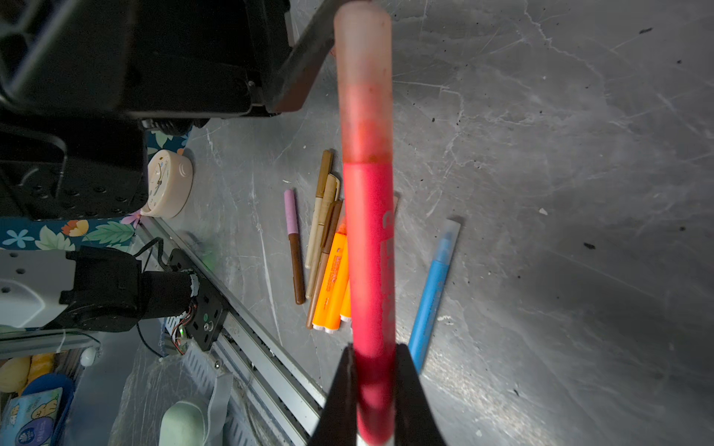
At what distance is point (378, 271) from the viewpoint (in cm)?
7.5

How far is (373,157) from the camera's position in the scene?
0.227ft

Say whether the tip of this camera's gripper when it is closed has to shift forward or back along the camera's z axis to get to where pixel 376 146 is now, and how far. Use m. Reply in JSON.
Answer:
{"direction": "back", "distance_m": 0.025}

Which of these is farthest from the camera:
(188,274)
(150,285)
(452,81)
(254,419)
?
(188,274)

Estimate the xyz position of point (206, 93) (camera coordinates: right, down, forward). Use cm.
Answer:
(-6.9, -4.7, 10.3)

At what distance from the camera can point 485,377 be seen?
0.632ft

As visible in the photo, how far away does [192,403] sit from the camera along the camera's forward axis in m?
0.301

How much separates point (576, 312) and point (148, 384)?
1.965ft

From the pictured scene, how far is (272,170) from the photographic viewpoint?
1.222 feet

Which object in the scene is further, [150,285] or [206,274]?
[206,274]

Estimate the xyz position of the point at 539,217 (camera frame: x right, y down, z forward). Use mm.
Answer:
(128, 2, 195)

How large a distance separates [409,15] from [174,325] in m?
0.539

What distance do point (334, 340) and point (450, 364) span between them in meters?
0.120

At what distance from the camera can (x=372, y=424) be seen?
83 mm

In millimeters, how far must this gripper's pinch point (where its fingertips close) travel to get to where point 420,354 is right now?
135

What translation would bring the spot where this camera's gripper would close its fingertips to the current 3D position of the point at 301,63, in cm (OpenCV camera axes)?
(-2.8, -10.8, 0.7)

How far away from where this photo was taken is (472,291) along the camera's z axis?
208 millimetres

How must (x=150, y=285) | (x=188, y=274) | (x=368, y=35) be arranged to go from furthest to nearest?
(x=188, y=274) → (x=150, y=285) → (x=368, y=35)

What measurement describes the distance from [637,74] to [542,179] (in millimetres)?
92

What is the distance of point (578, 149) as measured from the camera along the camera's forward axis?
0.191m

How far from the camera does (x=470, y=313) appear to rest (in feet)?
0.676

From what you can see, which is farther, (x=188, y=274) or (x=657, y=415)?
(x=188, y=274)

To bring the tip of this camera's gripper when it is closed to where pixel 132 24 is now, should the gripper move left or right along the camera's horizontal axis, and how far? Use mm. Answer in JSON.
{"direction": "left", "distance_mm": 62}

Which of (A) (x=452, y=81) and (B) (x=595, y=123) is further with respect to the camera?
(A) (x=452, y=81)

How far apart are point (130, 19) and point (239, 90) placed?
0.051 meters

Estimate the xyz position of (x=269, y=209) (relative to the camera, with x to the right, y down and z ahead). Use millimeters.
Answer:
(-150, -8, 359)

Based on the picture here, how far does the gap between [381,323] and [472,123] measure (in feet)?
0.699
